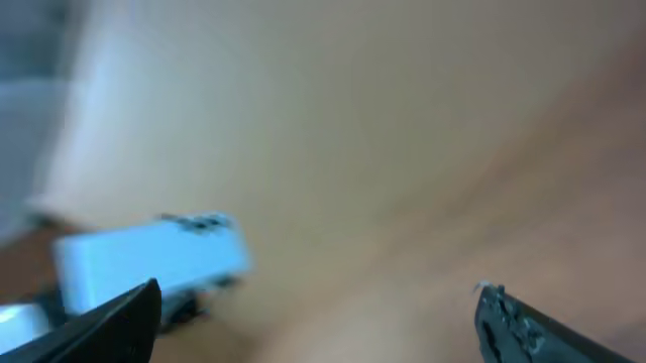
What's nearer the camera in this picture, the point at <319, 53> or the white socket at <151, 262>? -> the white socket at <151, 262>
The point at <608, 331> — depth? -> roughly 23 cm
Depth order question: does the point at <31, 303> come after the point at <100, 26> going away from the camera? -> no
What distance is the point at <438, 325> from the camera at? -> roughly 37 cm
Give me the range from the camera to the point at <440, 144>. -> roughly 60 cm
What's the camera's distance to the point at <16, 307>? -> roughly 35 cm
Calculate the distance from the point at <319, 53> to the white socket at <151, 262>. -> roughly 43 cm
